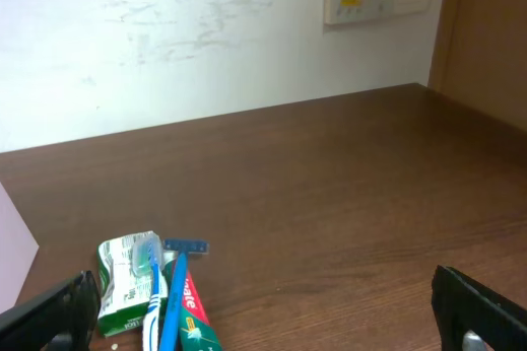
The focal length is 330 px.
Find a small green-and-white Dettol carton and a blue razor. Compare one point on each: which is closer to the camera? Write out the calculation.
Small green-and-white Dettol carton: pixel (127, 288), depth ~ 26.7 cm
Blue razor: pixel (183, 246), depth ~ 30.5 cm
Comparison: 26.7 < 30.5
Closer: small green-and-white Dettol carton
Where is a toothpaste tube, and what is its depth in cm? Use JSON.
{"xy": [192, 321], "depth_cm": 25.1}
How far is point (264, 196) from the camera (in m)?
0.41
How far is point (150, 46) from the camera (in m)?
0.54
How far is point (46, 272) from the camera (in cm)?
32.7
